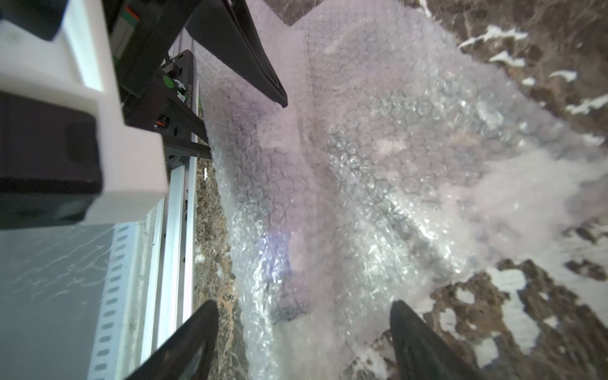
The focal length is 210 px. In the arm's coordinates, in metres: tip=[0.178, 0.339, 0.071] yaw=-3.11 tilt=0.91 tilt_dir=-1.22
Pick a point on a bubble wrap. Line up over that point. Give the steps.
Bubble wrap: at (410, 174)
Where the gripper would land: (336, 302)
Error right in the image ≈ 0.061 m
Error up in the image ≈ 0.082 m
Image right, in the arm's axes = (cos(yaw), sin(yaw)) = (cos(-3.11), sin(-3.11)) = (-1.000, -0.032)
Image up, in the arm's axes = (-sin(yaw), cos(yaw)) = (0.032, -1.000)
Move = error right * image right + error up * image up = 0.061 * (-1.000, -0.032) + 0.082 * (0.032, -1.000) = (-0.058, -0.084) m
New position = tip + move = (0.178, 0.339) + (-0.058, -0.084) = (0.120, 0.255) m
Distance to move = sqrt((-0.058)^2 + (-0.084)^2) = 0.102 m
Lined up to begin with (within 0.02 m)? 0.102 >= 0.02, so no
